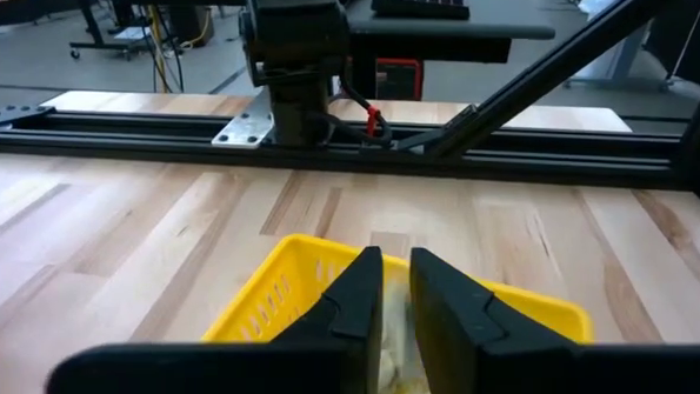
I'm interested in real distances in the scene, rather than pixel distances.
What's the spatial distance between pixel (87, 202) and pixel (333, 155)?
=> Estimated: 222 millimetres.
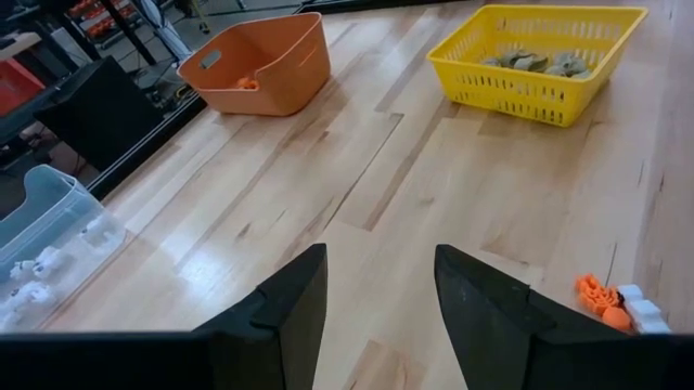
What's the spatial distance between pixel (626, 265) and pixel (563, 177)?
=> Estimated: 83 millimetres.
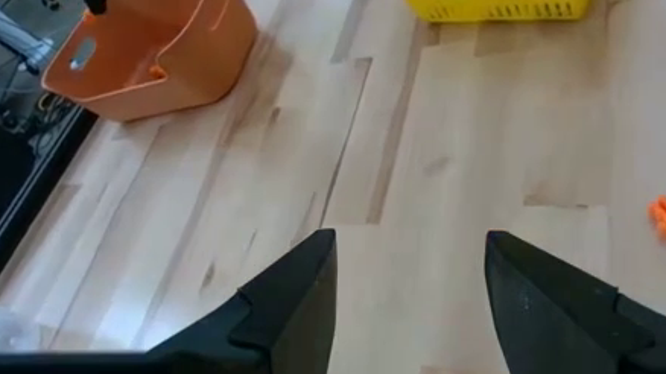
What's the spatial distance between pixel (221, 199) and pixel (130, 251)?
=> Estimated: 94 millimetres.
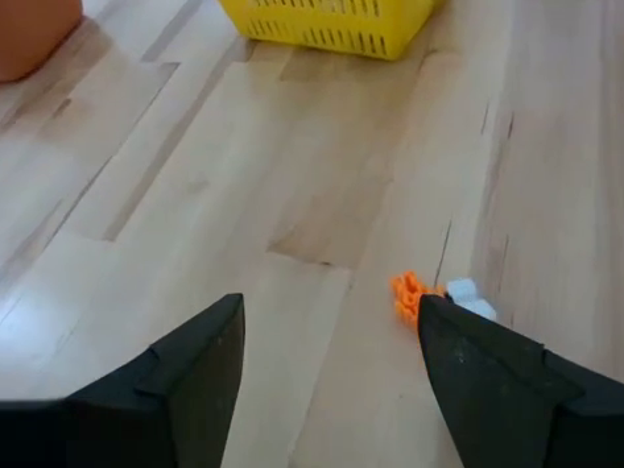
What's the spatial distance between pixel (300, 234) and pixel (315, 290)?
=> Estimated: 32 millimetres.
